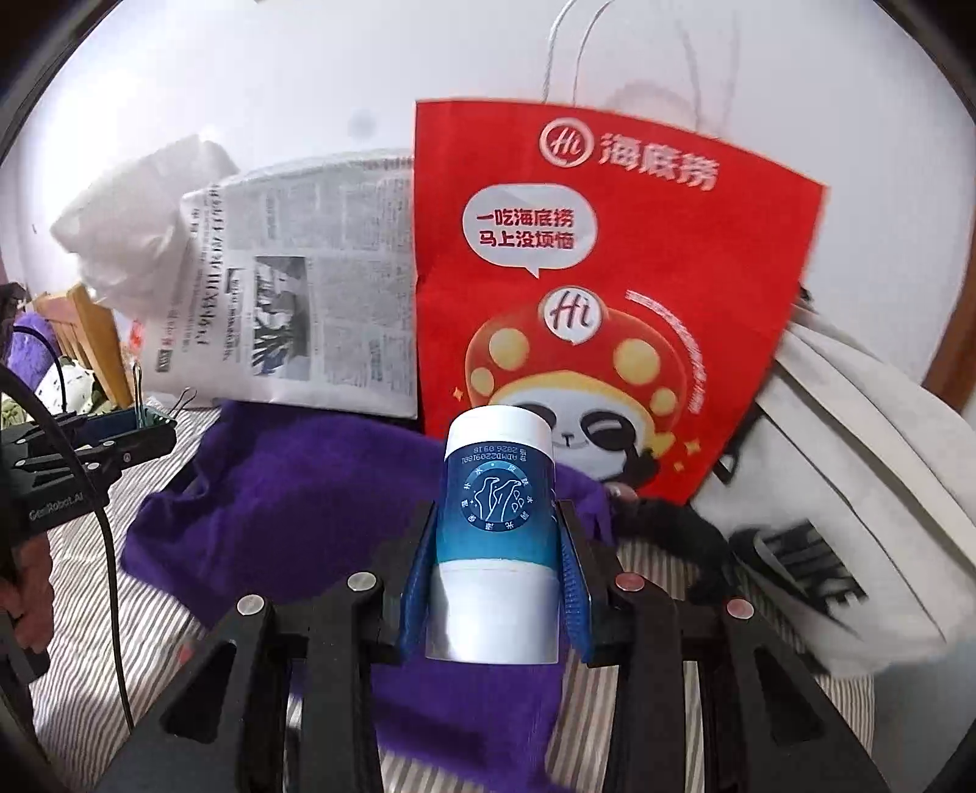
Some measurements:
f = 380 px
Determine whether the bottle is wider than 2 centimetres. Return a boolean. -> true
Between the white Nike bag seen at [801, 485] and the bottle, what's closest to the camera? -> the bottle
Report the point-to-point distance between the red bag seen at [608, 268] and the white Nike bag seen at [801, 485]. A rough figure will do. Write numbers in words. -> nineteen centimetres
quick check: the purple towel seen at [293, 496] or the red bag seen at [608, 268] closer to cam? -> the red bag
